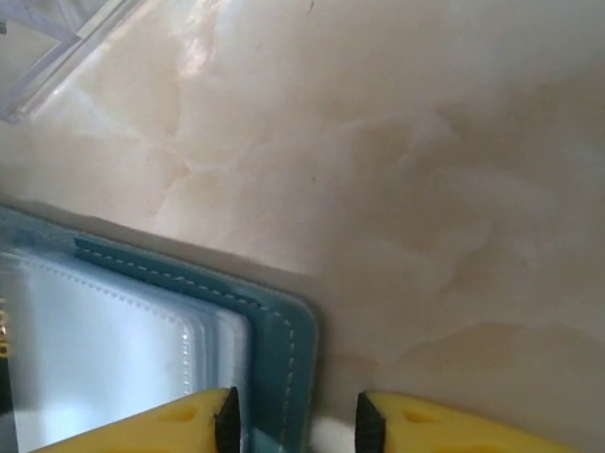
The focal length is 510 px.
Q: Which is nearer to the camera, would you say: point (69, 410) or point (533, 215)?
A: point (533, 215)
Q: What depth does the camera see point (80, 287) at, in centimeters? No need to be exact. Number only.
A: 11
Q: Point (72, 260): less than 14 centimeters from camera?
A: Yes
Q: Give the depth of point (58, 348) relative to the camera. Give it in centimeters. No need to be exact. Number only.
A: 12
Q: Estimate the true distance between point (80, 287) and point (533, 215). Give it in centimeters. No need to be exact. Number only.
A: 9
